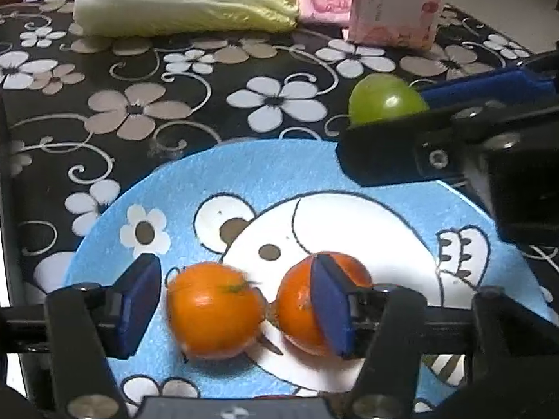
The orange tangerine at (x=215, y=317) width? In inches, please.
1.5 in
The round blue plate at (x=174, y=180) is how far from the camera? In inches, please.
9.2 in
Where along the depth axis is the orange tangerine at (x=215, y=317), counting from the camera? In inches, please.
6.4 in
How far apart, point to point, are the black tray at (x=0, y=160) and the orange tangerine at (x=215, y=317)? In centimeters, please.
14.1 cm
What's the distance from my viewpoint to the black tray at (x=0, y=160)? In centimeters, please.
22.7 cm
